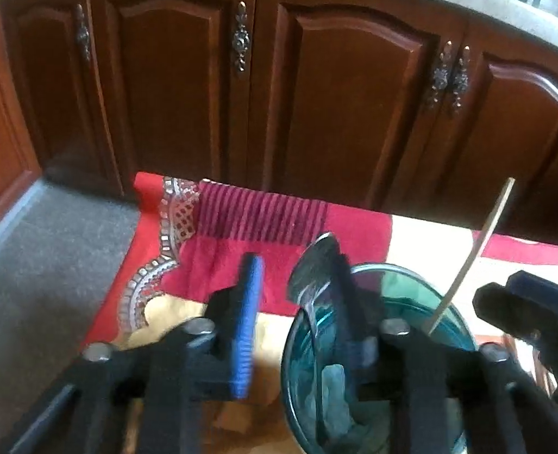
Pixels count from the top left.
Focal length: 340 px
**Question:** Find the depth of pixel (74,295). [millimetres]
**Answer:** 809 millimetres.

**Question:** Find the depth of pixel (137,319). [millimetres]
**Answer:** 292 millimetres.

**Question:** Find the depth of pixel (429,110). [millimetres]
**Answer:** 602 millimetres.

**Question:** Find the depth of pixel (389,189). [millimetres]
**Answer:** 772 millimetres.

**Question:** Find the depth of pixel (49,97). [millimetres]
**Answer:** 746 millimetres.

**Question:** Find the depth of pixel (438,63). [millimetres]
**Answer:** 525 millimetres.

